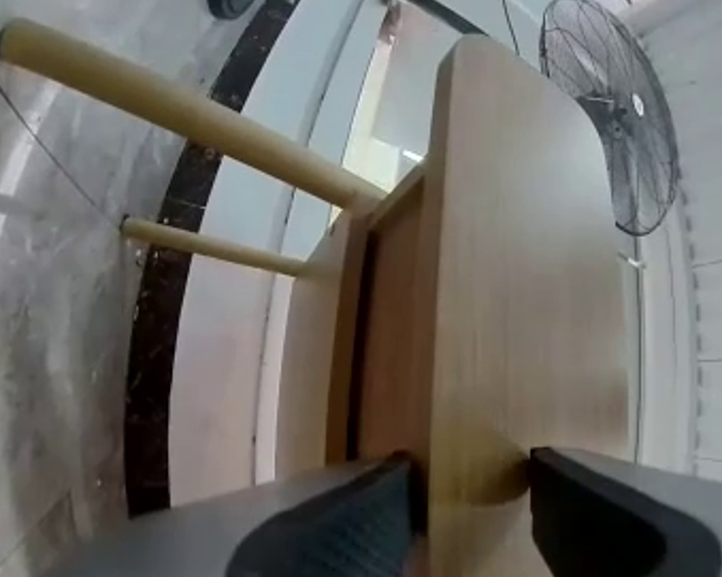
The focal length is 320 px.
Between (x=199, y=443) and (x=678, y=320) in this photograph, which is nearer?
(x=199, y=443)

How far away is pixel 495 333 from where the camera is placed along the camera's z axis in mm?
98

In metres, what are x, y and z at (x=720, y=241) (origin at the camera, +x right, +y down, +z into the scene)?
(2.524, -0.373, 1.346)

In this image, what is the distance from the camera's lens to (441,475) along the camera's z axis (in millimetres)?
86

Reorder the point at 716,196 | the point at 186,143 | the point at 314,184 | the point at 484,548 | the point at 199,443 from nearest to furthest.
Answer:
the point at 484,548 → the point at 314,184 → the point at 199,443 → the point at 186,143 → the point at 716,196

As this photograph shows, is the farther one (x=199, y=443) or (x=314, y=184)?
(x=199, y=443)

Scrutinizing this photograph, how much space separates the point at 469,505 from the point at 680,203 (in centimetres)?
297.2

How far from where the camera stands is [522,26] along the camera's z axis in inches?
65.78

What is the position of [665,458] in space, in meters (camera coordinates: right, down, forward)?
(1.939, 1.195, 1.336)

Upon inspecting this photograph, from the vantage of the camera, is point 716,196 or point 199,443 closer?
point 199,443

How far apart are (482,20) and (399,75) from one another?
0.803 meters

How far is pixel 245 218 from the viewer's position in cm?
78.1

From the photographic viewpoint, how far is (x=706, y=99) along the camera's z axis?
1435 millimetres

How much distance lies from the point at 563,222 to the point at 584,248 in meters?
0.016

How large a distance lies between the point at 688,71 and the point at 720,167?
1.147m

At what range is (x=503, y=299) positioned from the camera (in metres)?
0.100

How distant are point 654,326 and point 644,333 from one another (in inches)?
3.56

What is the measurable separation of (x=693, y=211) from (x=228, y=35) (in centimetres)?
301.5

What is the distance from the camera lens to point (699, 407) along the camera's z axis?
1338 millimetres

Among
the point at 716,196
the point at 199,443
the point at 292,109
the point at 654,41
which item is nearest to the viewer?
the point at 199,443

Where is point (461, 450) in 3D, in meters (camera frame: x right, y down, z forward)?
(0.029, 0.051, 0.089)

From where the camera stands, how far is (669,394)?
142.1cm

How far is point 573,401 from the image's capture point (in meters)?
0.099
